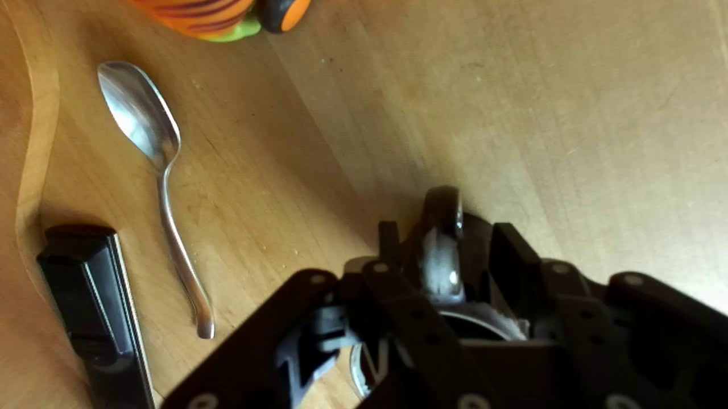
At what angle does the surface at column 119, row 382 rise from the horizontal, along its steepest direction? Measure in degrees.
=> ~9 degrees
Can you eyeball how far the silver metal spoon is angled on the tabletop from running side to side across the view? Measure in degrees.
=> ~88 degrees
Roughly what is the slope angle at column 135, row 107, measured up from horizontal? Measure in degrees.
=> ~11 degrees
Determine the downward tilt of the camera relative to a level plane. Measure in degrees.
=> ~60 degrees
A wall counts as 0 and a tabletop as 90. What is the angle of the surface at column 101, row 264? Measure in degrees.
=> ~15 degrees
